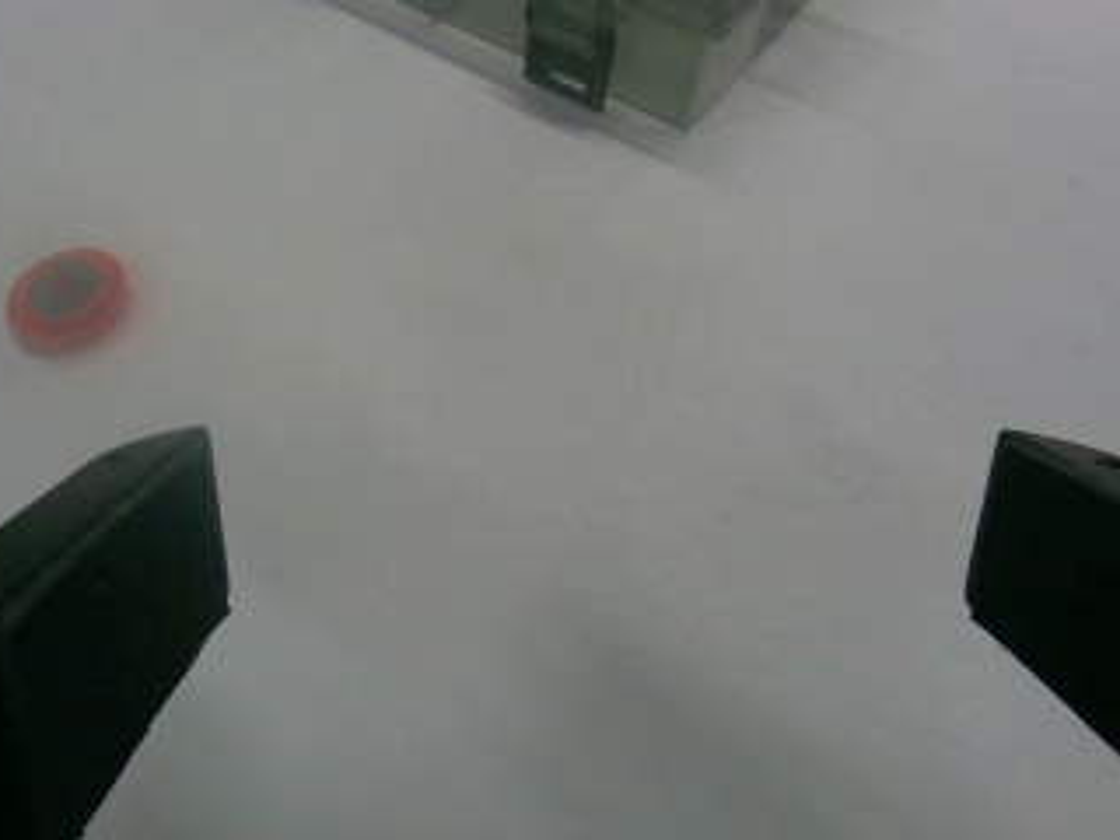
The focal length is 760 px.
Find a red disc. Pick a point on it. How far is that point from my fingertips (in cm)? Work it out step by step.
Where the fingertips would meet: at (580, 463), depth ~ 11.2 cm
Red disc: at (71, 292), depth ~ 18.9 cm
Forward = object depth - fingertip depth = 18.9 - 11.2 = 7.7 cm
Right of the fingertips ~ -12.1 cm
Down from the fingertips ~ -3.8 cm
Total distance = sqrt(forward**2 + right**2 + down**2) = sqrt(7.7**2 + (-12.1)**2 + (-3.8)**2) = 14.8 cm
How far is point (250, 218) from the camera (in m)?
0.21
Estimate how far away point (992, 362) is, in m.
0.18
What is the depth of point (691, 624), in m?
0.15
